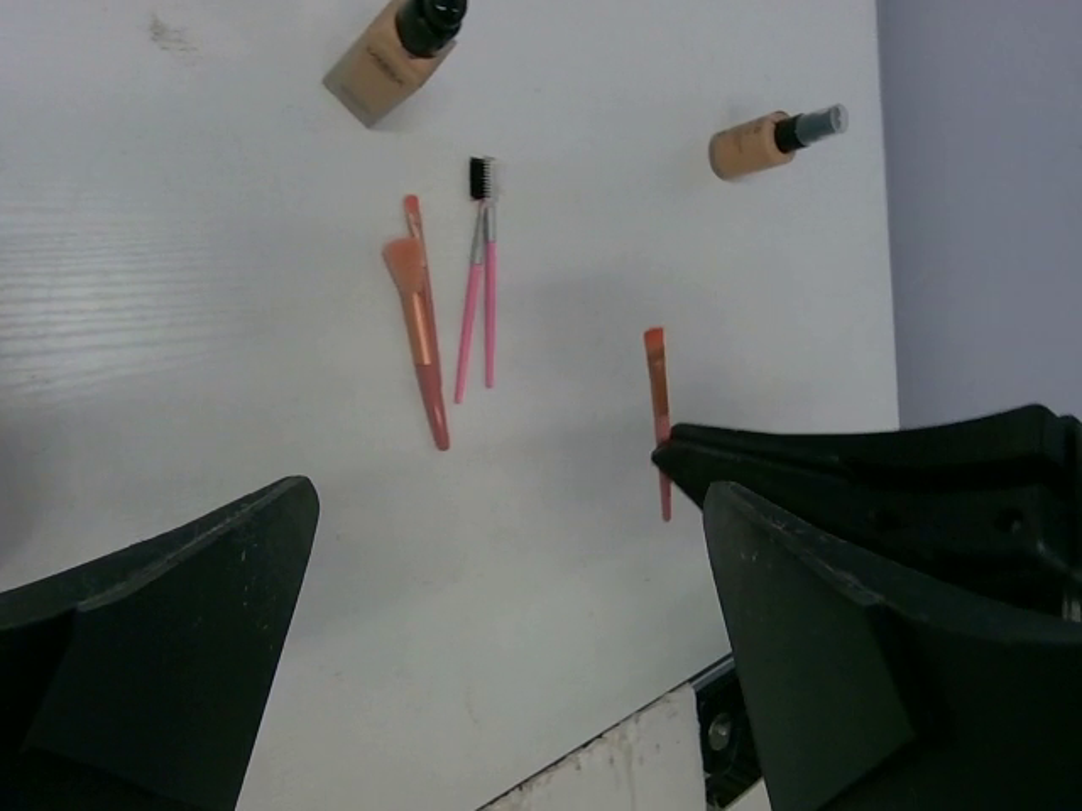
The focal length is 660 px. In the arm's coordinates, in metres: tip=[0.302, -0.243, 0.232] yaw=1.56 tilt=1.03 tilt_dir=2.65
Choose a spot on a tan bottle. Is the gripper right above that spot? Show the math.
Tan bottle: at (768, 142)
Where the gripper would land: (258, 443)
Error right in the picture ≈ 0.316 m
Error up in the picture ≈ 0.198 m
Picture right, in the arm's axes = (cos(yaw), sin(yaw)) = (cos(1.56), sin(1.56)) = (0.011, 1.000)
Picture up, in the arm's axes = (-sin(yaw), cos(yaw)) = (-1.000, 0.011)
Move = error right × picture right + error up × picture up = 0.316 × (0.011, 1.000) + 0.198 × (-1.000, 0.011) = (-0.195, 0.318) m
Goal = tip + move = (0.302, -0.243) + (-0.195, 0.318) = (0.107, 0.075) m
Length of the move = √((-0.195)² + 0.318²) = 0.373 m
Lined up (within 0.02 m)? 0.373 ≥ 0.02, so no
